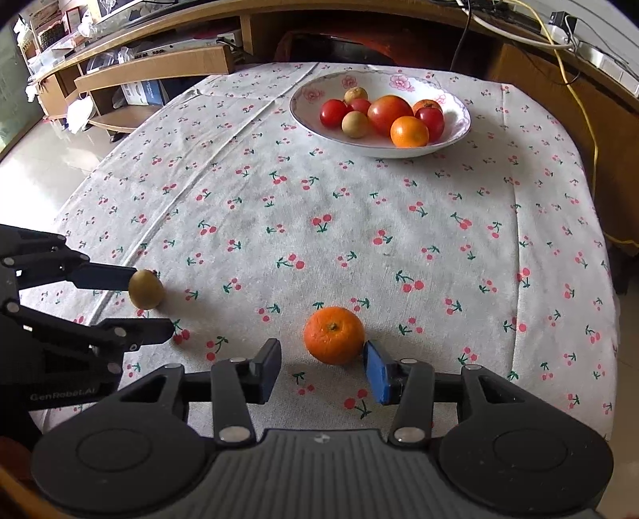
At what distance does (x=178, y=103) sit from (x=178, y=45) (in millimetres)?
238

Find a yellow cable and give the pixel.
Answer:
[587,120]

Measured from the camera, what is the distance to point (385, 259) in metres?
0.199

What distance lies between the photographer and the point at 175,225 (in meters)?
0.228

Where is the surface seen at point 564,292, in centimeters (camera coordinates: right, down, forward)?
(18.6, 1.1, 17.3)

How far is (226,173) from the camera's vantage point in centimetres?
25.7

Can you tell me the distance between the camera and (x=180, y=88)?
61.7 cm

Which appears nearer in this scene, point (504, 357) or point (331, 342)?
point (331, 342)

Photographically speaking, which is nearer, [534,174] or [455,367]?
[455,367]

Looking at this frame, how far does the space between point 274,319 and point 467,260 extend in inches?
5.48

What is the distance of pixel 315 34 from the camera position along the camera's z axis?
0.390 meters

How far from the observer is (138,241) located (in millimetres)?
223

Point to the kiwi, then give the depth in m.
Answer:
[146,288], 0.174 m

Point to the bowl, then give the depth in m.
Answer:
[459,132], 0.229 m

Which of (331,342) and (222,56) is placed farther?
(222,56)

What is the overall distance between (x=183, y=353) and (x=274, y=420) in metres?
0.074

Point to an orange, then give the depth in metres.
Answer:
(334,334), 0.136 metres

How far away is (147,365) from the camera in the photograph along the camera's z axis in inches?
6.66

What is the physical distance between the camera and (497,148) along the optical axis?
262 millimetres

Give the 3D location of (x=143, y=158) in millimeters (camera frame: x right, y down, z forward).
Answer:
(-211, -140, 285)

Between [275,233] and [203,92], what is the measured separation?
329 mm
